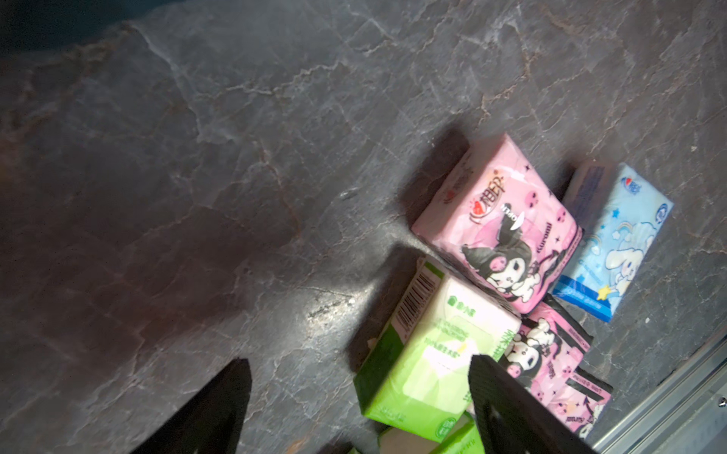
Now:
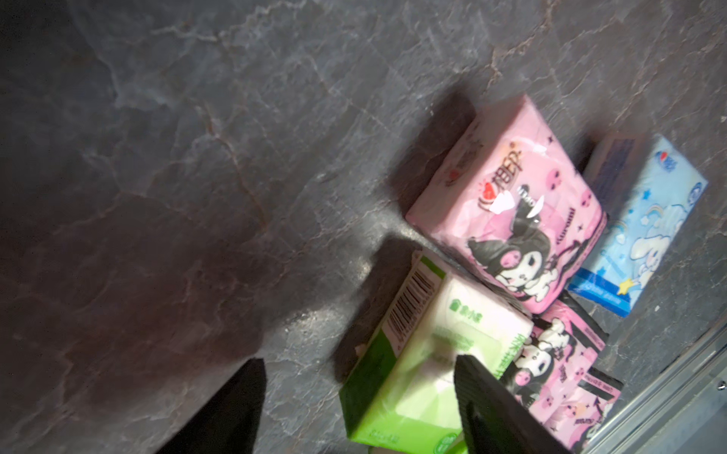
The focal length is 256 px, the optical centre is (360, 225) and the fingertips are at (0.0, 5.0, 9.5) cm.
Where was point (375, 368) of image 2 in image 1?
[385, 355]
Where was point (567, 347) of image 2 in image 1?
[553, 345]
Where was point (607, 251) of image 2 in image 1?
[584, 261]
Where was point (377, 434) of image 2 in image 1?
[386, 411]
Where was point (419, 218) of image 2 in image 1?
[422, 229]
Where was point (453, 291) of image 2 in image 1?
[450, 288]
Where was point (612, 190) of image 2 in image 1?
[588, 209]
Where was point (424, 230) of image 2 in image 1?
[427, 239]
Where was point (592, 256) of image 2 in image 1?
[571, 264]
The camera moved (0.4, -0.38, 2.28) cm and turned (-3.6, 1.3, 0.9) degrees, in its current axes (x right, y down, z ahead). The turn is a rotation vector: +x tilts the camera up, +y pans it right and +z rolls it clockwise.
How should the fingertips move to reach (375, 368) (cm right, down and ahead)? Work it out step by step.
In image 1: (385, 355)
Lens distortion: small
Without the rotation = (385, 355) rotated by (3.6, -1.3, -0.9) degrees = (380, 335)
Shift in y = 335 - 368 = -33 px
Pixels from centre = 335 - 225 = 110 px
Depth = (focal length · move down - pixels from centre · move ahead) / shift = (256 · (-0.38) - 110 · 2.28) / (-33) = (-97.28 - 250.8) / (-33) = -348.08 / (-33) = 10.5 cm
Right of the camera ≈ 0.6 cm
Down from the camera ≈ 5.5 cm
From the fingertips = (right, down, depth) - fingertips = (0.6, 5.5, 10.5) - (0.0, 5.0, 9.5) = (0.6, 0.5, 1.0) cm
Between the fingers? maybe
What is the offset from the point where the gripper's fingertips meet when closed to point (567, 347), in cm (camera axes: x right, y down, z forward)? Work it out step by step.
In image 1: (553, 345)
Lens distortion: small
Without the rotation = (553, 345) rotated by (3.6, -1.3, -0.9) degrees = (541, 321)
Shift in x = 541 - 567 = -26 px
Pixels from centre = 541 - 360 = 181 px
Depth = (focal length · move right - pixels from centre · move ahead) / shift = (256 · 0.4 - 181 · 2.28) / (-26) = (102.4 - 412.68) / (-26) = -310.28 / (-26) = 11.9 cm
Right of the camera ≈ 9.6 cm
Down from the camera ≈ 5.4 cm
From the fingertips = (right, down, depth) - fingertips = (9.6, 5.4, 11.9) - (0.0, 5.0, 9.5) = (9.6, 0.4, 2.4) cm
Between the fingers? no
